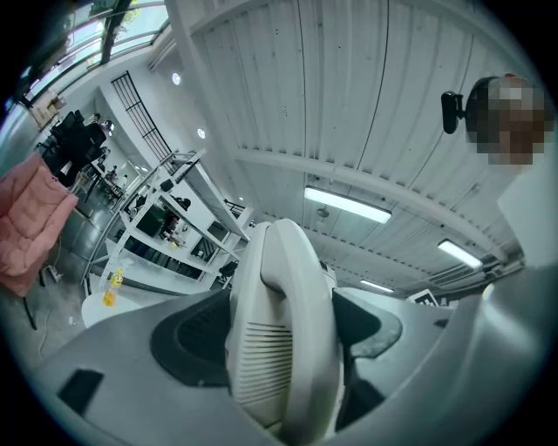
Less than 1.2 metres from the camera: is that where the spot at pixel (288, 133) is? Answer yes or no.
no
Using depth, how far is the spot at pixel (388, 276) from the spot at pixel (179, 236)? Measure in m.
7.39 metres
Find the distance between the spot at pixel (342, 168) and the camera. Measure in m.
1.58 metres
What's the distance from my viewpoint to the spot at pixel (179, 236)? Measure in m.
4.06 metres
